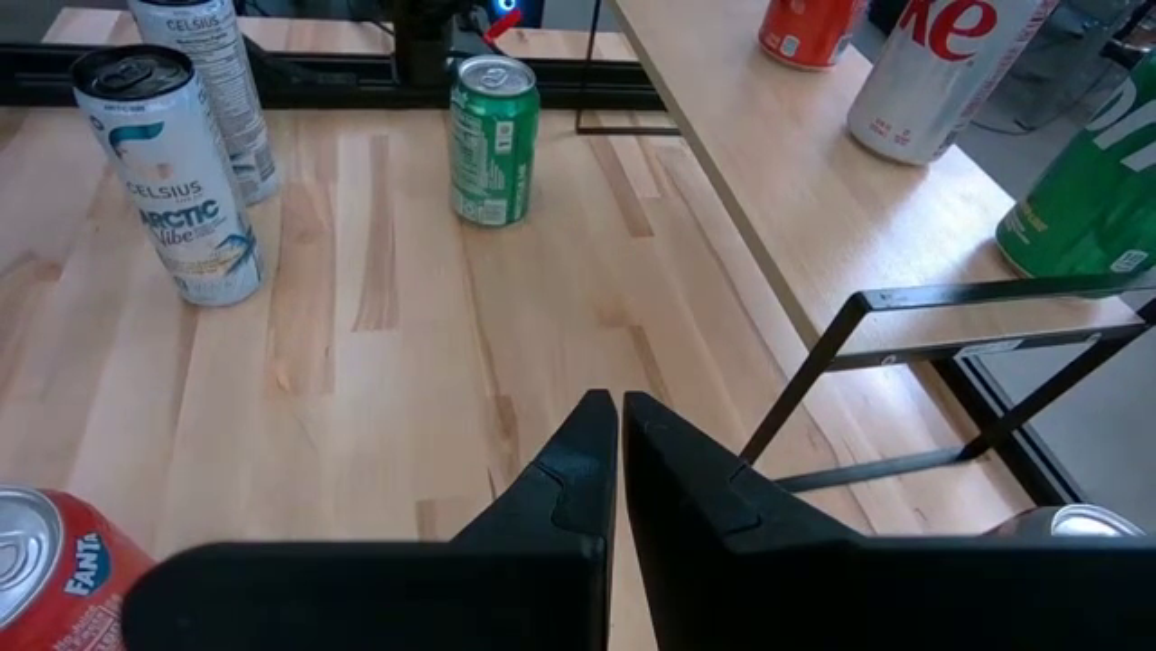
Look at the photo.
the green Sprite can at (495, 105) size along longest axis (centimeters)	12.5
width of the green Sprite can at (495, 105) (centimeters)	6.3
sensor-to-Diet Coke can at (958, 42) distance (centimeters)	31.0
far object the red can at (74, 563) vs the green Sprite can at (495, 105)	green Sprite can
